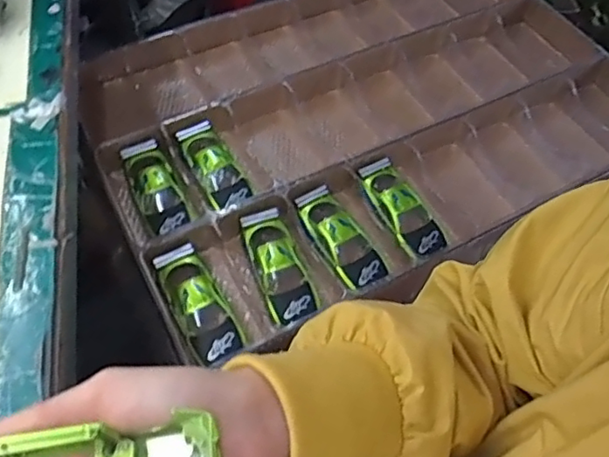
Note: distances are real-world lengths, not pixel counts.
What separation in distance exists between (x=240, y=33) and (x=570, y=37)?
1.505 ft

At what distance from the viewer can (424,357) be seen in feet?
0.97

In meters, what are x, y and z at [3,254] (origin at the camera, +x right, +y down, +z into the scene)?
(-0.209, 0.018, 0.438)

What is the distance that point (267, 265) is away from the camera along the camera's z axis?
628 millimetres

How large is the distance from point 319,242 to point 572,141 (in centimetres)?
34.7

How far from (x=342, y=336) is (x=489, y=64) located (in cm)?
63.2

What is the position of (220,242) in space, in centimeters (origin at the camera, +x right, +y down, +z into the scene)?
(-8.7, 1.4, 64.1)

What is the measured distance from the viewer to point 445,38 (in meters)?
0.82

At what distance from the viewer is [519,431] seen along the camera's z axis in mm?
304

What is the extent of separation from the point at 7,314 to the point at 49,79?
0.23 m

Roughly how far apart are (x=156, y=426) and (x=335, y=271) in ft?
1.33

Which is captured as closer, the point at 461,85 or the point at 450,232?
the point at 450,232

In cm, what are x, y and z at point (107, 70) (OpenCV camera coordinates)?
(-25.4, -20.4, 79.2)

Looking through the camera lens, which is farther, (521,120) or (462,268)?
(521,120)

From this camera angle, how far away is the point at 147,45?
777 mm

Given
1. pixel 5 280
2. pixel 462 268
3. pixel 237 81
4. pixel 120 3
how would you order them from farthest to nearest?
pixel 120 3 > pixel 237 81 > pixel 5 280 > pixel 462 268

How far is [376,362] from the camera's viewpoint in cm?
30.1

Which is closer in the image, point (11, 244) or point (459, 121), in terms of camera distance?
point (11, 244)

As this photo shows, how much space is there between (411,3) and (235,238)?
48.0 cm

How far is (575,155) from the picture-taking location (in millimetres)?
715

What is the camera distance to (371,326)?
1.018 ft

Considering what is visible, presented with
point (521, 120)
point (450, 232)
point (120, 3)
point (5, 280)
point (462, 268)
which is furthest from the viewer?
point (120, 3)

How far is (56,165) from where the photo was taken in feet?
1.58
